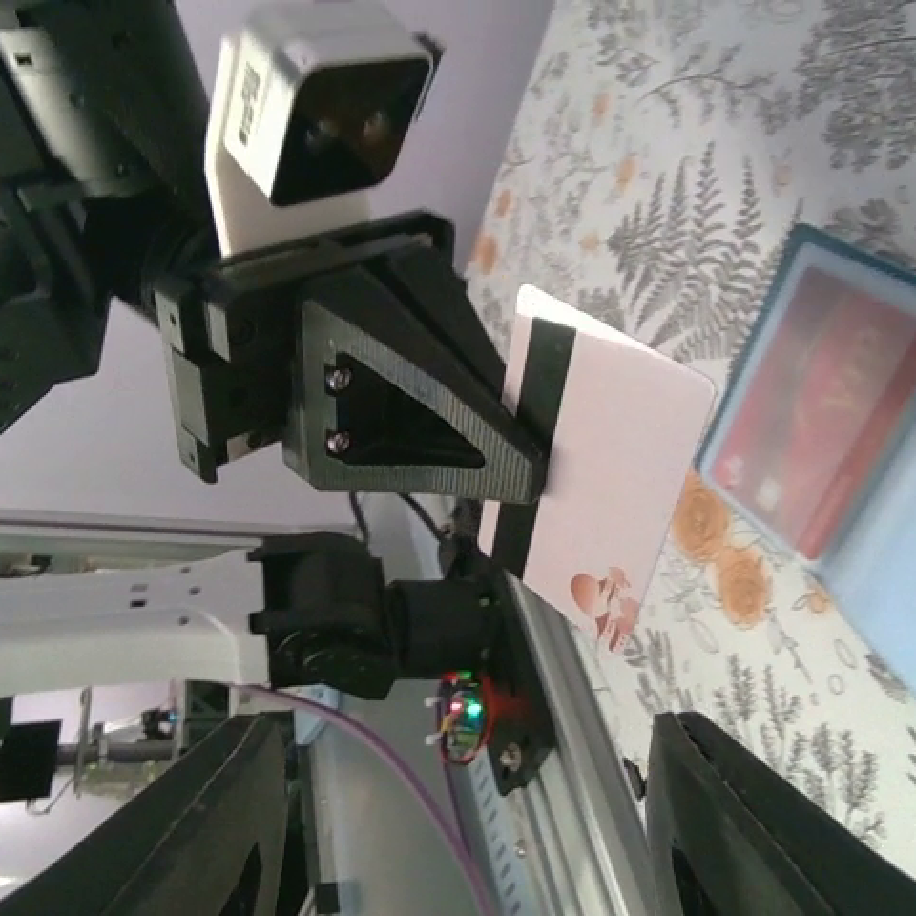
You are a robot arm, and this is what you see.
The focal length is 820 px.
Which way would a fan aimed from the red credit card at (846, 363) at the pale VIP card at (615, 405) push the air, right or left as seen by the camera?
left
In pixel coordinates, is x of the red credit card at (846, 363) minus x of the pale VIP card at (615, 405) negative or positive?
positive
